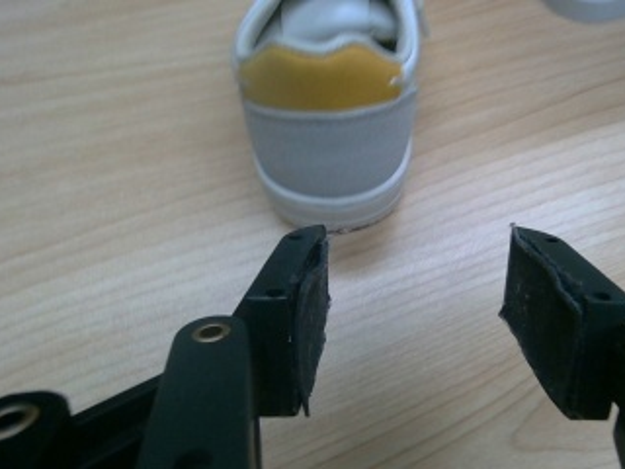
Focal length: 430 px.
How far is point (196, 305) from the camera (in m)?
0.152
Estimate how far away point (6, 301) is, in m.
0.151
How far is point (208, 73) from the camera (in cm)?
21.1
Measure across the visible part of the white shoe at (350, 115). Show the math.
Actual span ≈ 5.3 cm
Endpoints: (245, 115), (413, 115)
Apparent span = 413 - 245 = 168 px
